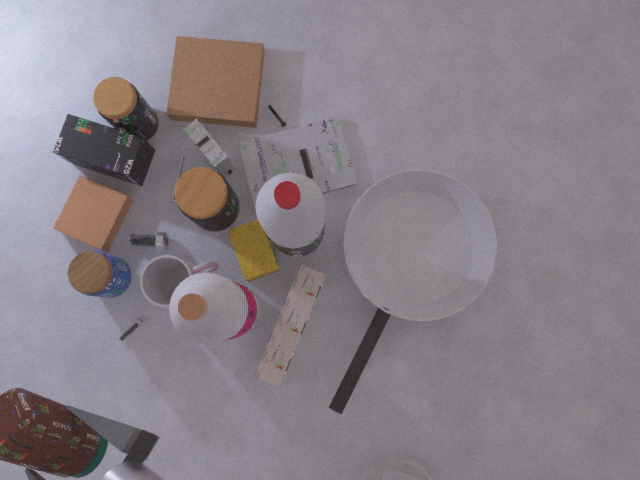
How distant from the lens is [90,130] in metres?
0.938

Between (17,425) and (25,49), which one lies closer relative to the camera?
(17,425)

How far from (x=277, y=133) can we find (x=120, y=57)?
0.304 m

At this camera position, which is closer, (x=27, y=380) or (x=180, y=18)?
(x=27, y=380)

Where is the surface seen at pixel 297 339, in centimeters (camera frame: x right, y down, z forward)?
(-3.5, 15.4, 93.2)

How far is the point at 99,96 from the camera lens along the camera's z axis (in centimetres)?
88.6

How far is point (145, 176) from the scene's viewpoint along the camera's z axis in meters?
1.001

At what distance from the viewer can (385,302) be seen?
95.0cm

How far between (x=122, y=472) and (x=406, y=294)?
20.88 inches

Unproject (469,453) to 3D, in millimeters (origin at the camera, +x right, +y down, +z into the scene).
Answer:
(234, 335, 946)

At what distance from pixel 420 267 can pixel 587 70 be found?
0.445 m

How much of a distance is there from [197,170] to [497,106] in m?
0.514

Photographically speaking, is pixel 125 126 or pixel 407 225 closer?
pixel 125 126

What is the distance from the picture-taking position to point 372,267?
98.0 centimetres

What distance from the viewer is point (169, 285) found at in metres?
0.976

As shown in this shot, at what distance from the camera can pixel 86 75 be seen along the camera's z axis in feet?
3.369

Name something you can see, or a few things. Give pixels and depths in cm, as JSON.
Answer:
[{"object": "box", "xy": [209, 148], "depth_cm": 92.3}, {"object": "bottle", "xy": [212, 309], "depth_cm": 69.6}]

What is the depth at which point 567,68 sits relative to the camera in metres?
1.027
